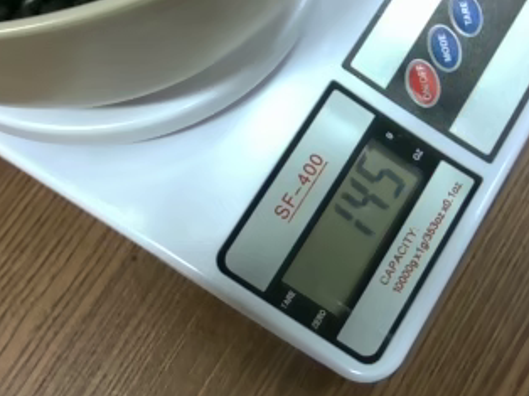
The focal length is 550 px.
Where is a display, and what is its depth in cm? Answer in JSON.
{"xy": [381, 181], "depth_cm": 16.6}
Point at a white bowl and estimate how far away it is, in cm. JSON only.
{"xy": [93, 54], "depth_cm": 9.6}
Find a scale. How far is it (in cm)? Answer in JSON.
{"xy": [310, 199], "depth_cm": 16.3}
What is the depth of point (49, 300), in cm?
17.8
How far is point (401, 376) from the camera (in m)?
0.173
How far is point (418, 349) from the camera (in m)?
0.175
